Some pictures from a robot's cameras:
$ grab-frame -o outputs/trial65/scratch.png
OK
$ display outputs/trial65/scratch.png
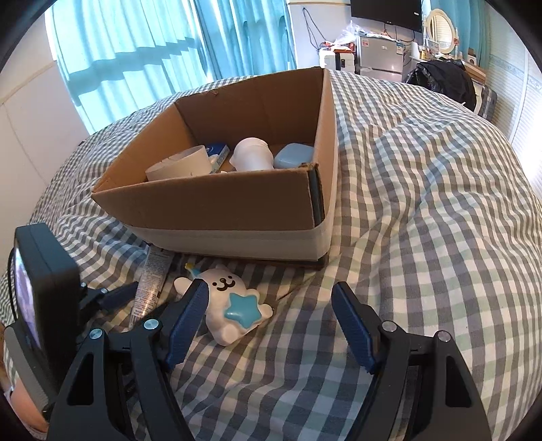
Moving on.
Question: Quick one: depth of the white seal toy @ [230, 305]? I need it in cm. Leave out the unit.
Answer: 14.0

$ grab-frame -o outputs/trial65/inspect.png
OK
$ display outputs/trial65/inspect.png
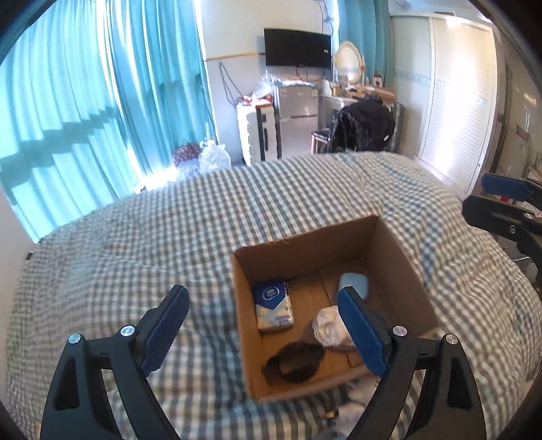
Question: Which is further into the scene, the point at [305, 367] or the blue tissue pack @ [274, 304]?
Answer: blue tissue pack @ [274, 304]

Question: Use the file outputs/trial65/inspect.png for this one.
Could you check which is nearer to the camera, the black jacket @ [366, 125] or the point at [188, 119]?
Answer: black jacket @ [366, 125]

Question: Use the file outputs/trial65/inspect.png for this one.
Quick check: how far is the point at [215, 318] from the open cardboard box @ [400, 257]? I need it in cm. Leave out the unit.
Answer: 28.1

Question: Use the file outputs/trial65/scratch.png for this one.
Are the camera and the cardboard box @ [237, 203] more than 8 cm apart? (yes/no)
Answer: Yes

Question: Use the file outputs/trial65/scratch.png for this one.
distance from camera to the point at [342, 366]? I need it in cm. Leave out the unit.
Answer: 9.3

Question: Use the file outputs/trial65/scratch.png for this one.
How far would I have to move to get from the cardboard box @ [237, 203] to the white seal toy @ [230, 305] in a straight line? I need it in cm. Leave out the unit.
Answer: 7.6

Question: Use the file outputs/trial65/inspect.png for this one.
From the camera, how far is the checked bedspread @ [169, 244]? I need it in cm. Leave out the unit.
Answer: 40.6

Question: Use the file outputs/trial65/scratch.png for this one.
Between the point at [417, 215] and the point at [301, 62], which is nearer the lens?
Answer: point at [417, 215]

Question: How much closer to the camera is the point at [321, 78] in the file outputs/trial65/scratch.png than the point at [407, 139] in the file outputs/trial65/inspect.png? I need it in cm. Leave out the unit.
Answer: 179.5

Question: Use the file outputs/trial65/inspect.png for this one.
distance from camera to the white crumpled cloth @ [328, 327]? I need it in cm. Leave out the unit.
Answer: 25.0

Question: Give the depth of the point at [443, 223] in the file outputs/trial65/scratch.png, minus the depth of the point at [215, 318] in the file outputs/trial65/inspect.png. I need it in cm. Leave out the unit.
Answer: -16.8

